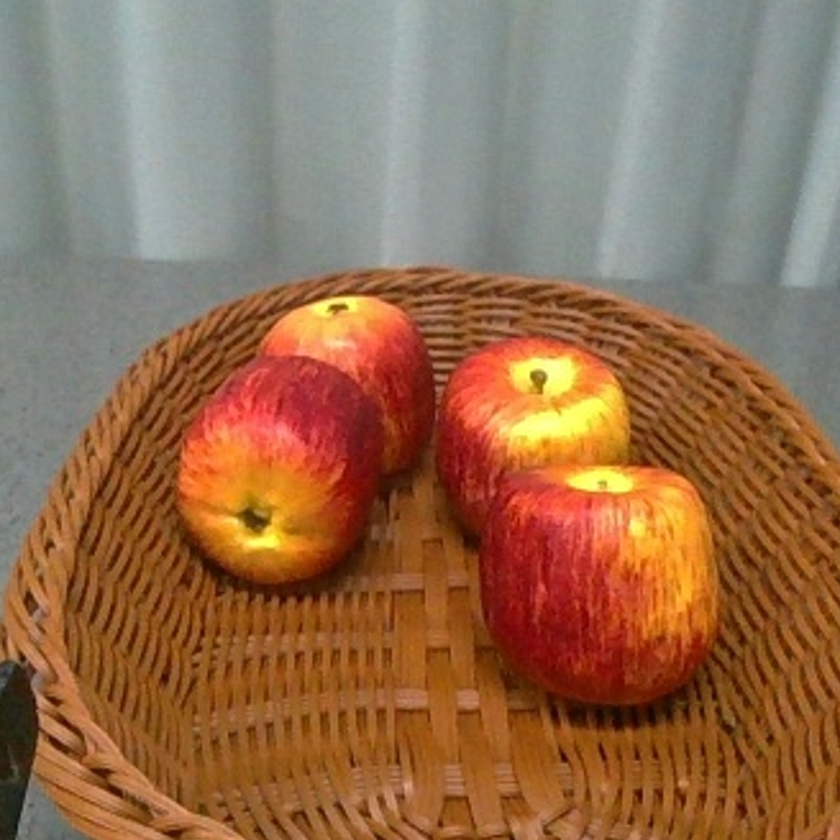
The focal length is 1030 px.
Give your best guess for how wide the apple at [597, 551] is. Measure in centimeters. ~6.3 cm
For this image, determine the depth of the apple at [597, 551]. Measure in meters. ~0.263 m
